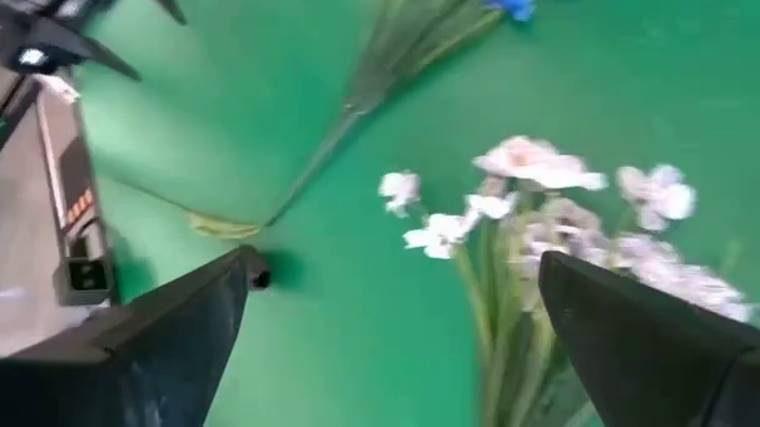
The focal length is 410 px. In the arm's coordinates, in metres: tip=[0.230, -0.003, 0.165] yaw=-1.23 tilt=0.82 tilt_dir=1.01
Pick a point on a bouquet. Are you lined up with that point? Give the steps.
Bouquet: at (532, 391)
Where the gripper would land if lowered straight down: (526, 286)
Error right in the image ≈ -0.003 m
Error up in the image ≈ -0.057 m
Image right, in the arm's axes = (cos(yaw), sin(yaw)) = (cos(-1.23), sin(-1.23)) = (0.334, -0.942)
Image up, in the arm's axes = (-sin(yaw), cos(yaw)) = (0.942, 0.334)
Move = error right * image right + error up * image up = -0.003 * (0.334, -0.942) + (-0.057) * (0.942, 0.334) = (-0.055, -0.016) m
Target = tip + move = (0.230, -0.003) + (-0.055, -0.016) = (0.175, -0.019) m
Length of the move = sqrt((-0.055)^2 + (-0.016)^2) = 0.057 m
Lined up (within 0.02 m)? 0.057 >= 0.02, so no
